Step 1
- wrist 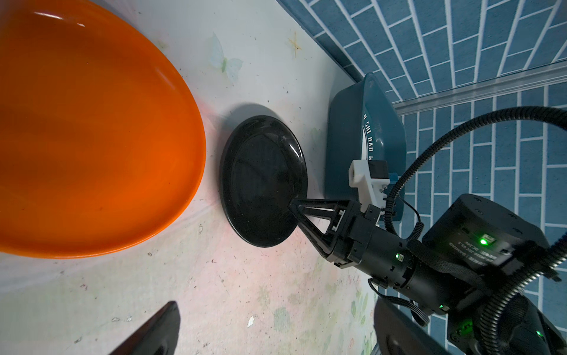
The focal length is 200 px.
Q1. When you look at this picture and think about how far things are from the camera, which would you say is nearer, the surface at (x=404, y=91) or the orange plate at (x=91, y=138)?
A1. the orange plate at (x=91, y=138)

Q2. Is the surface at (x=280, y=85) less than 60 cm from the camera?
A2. yes

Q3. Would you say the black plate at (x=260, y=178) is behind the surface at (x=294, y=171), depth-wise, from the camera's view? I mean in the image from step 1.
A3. no

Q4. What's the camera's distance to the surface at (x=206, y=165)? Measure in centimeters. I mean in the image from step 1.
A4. 20.4 cm

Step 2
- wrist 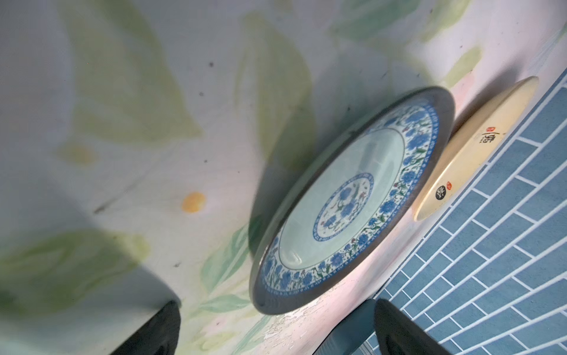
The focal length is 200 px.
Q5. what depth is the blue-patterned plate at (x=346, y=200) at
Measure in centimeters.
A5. 13.2 cm

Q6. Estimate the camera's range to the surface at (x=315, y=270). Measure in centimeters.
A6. 16.3 cm

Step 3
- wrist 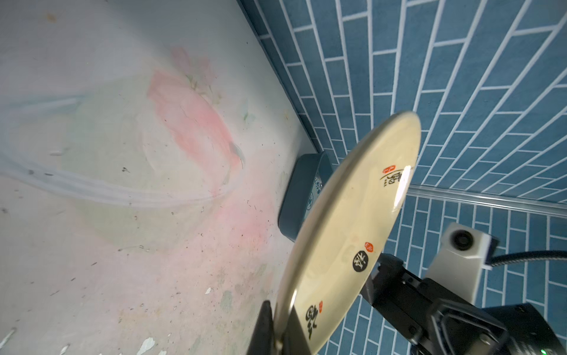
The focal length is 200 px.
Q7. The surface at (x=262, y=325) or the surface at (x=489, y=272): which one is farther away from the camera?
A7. the surface at (x=489, y=272)

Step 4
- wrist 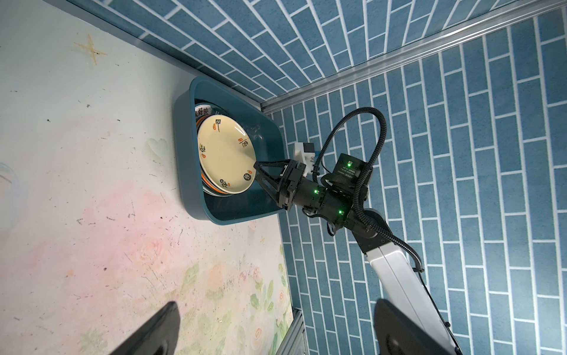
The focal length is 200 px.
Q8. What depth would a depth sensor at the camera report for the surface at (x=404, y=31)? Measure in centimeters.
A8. 44.5 cm

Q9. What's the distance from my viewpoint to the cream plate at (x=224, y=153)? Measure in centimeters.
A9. 42.3 cm

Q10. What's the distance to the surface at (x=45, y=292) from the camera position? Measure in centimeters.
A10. 20.6 cm

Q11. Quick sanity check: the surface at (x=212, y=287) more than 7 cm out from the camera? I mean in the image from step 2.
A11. yes

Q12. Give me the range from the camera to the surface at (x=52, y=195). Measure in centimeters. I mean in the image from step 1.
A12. 12.6 cm

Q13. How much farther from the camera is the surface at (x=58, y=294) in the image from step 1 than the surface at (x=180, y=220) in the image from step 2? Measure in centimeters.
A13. 6.0 cm

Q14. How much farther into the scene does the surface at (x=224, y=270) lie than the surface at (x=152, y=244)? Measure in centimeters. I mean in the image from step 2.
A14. 3.3 cm

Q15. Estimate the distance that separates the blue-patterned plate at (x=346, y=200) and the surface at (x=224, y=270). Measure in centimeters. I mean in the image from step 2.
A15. 8.5 cm

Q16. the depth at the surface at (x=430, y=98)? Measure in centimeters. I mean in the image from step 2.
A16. 9.3 cm

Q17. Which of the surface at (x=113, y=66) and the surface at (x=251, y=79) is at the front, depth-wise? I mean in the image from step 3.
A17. the surface at (x=113, y=66)

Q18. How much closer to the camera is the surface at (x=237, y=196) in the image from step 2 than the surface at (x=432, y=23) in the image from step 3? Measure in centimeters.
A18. 17.1 cm

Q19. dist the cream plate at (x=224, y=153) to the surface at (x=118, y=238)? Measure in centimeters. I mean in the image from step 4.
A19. 22.9 cm

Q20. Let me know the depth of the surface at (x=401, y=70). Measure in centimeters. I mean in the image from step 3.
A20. 32.6 cm

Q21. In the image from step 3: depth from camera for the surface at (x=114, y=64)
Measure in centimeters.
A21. 18.2 cm

